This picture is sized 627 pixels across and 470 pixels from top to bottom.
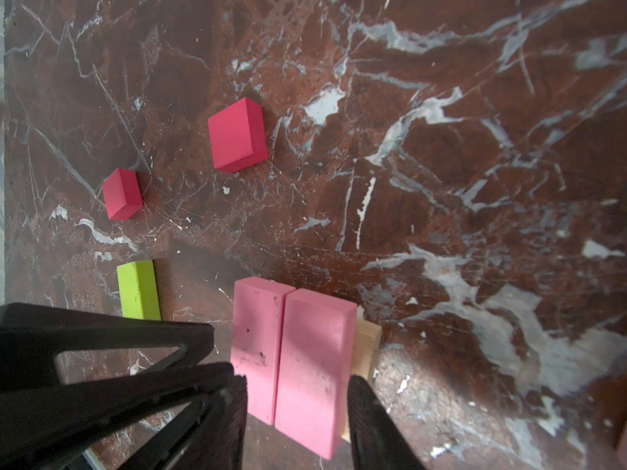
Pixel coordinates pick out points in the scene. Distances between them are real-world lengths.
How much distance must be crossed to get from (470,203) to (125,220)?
26.0 centimetres

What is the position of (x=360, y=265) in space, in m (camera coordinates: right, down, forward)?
(0.022, 0.014, 0.132)

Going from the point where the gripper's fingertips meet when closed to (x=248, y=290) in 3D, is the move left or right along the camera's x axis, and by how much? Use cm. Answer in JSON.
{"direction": "left", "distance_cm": 2.4}

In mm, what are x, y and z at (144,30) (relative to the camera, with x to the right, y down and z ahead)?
(-136, -154, 204)

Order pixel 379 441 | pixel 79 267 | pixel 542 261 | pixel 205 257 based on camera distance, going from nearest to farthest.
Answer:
pixel 379 441 → pixel 542 261 → pixel 205 257 → pixel 79 267

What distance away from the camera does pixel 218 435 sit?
65 millimetres

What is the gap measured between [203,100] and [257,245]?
10.3 centimetres

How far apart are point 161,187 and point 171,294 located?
0.260 feet

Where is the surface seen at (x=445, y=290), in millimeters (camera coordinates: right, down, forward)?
(55, 22, 116)

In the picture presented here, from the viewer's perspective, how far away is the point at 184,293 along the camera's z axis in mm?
193

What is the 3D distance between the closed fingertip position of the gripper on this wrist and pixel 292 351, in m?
0.02

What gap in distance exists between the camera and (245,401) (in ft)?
0.28

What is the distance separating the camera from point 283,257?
0.499 feet

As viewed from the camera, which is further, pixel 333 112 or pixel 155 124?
pixel 155 124

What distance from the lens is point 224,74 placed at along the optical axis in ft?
0.55

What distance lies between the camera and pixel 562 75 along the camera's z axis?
0.10 m

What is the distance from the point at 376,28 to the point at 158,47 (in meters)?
0.17

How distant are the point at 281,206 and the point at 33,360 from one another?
0.12m

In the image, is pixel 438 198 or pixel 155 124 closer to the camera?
pixel 438 198

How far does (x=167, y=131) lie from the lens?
0.20 m

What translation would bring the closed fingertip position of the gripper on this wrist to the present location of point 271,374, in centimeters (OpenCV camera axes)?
(-1.2, 1.0, 2.8)

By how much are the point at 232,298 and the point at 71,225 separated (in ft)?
0.82

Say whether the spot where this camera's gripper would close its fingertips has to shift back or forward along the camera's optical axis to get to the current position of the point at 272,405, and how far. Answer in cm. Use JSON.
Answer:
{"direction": "forward", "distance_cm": 2.9}

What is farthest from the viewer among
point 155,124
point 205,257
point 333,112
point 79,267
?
point 79,267

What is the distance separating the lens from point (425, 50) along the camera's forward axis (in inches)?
4.59

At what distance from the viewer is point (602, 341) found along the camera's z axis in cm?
9.6

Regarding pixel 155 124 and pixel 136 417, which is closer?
pixel 136 417
